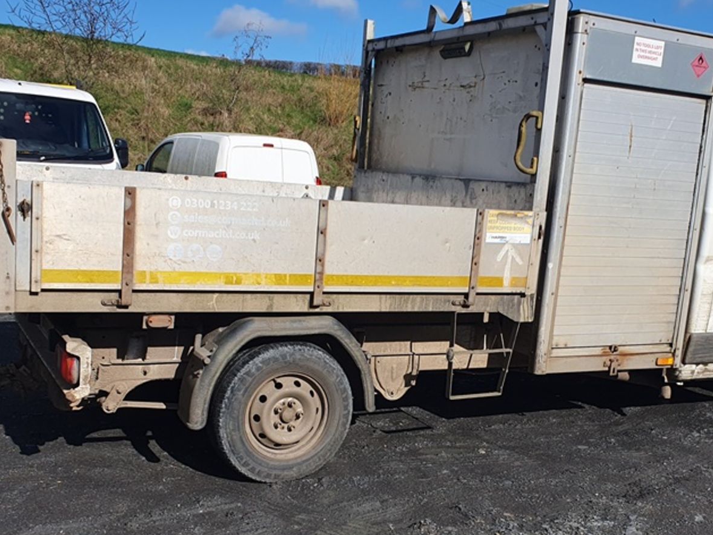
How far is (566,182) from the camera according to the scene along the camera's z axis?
17.5 ft

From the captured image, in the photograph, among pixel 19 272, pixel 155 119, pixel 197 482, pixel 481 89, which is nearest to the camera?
pixel 19 272

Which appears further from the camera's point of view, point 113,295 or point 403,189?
point 403,189

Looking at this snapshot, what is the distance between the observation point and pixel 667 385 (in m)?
6.24

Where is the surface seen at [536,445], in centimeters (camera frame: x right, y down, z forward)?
(125, 124, 588)

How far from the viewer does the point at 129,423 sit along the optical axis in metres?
5.61

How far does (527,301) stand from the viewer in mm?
5353

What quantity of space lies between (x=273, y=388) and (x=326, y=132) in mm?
21491

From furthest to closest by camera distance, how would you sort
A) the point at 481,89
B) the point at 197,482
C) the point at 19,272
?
the point at 481,89
the point at 197,482
the point at 19,272

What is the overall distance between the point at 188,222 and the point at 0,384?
177 centimetres

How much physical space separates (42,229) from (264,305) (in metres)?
1.21

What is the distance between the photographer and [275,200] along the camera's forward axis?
4.44 metres

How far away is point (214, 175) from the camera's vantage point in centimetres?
1145

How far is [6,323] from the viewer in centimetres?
821

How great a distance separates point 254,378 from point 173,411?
28.8 inches

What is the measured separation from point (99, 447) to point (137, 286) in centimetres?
148

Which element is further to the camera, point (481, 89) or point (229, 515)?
point (481, 89)

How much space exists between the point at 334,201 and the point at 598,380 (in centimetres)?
421

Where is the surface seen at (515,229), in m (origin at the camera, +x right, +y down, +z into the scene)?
(0.96, -0.23, 5.18)

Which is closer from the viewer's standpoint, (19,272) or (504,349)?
(19,272)

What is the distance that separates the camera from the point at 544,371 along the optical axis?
18.0ft

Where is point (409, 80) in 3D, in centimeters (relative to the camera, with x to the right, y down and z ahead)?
(42, -148, 692)

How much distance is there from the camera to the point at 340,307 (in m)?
4.78
